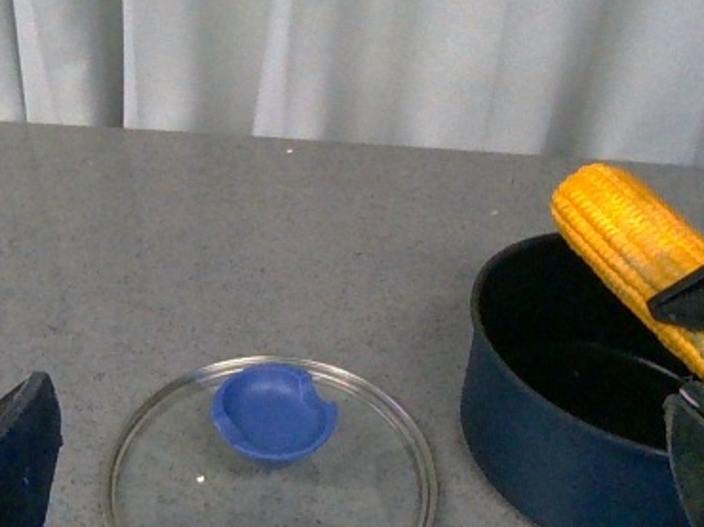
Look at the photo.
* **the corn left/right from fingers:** Right: 15.4cm.
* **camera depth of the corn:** 37.2cm.
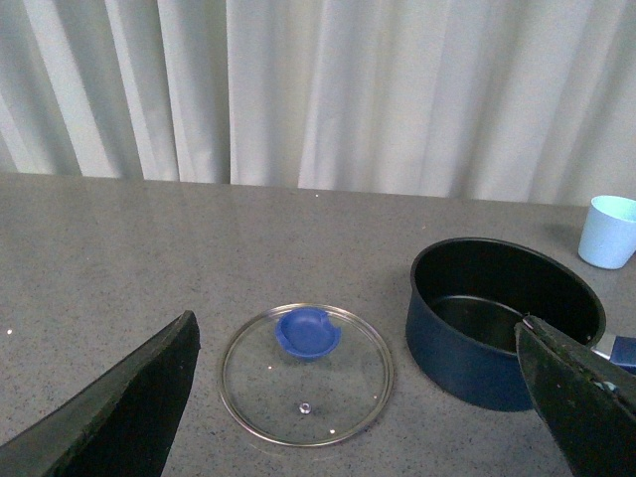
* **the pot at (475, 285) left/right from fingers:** Right: 17.7cm.
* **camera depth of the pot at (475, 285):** 46.5cm.
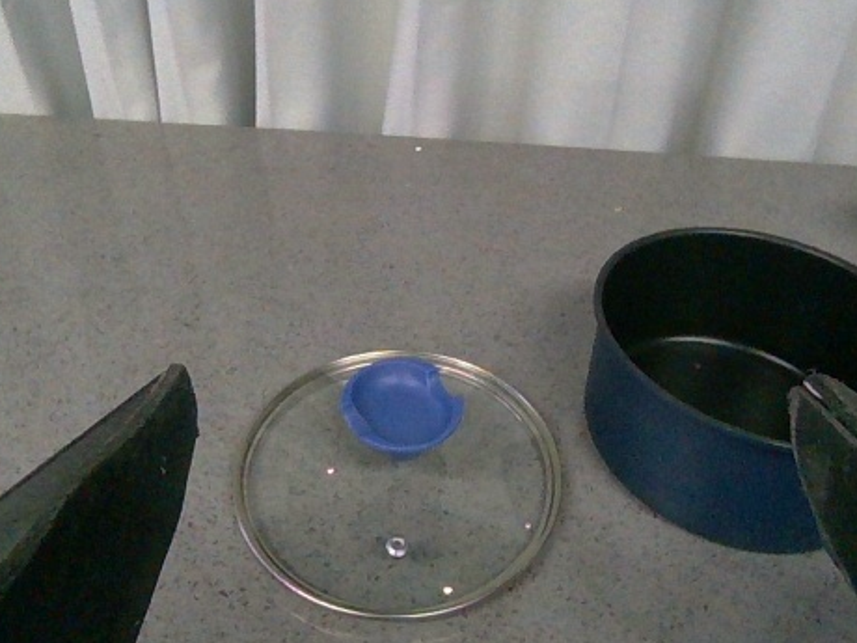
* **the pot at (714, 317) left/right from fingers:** Right: 17.8cm.
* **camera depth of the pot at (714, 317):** 46.6cm.
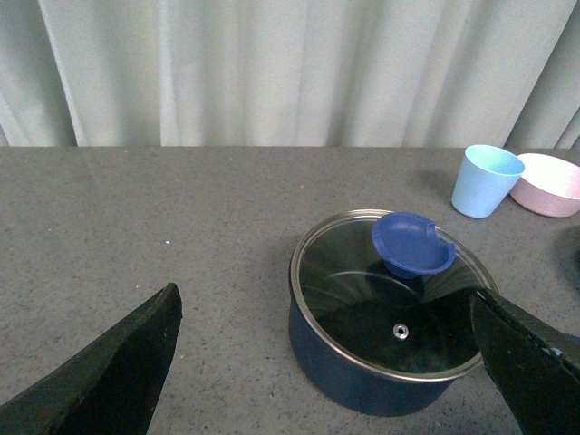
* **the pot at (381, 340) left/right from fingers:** Right: 7.8cm.
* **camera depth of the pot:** 33.9cm.
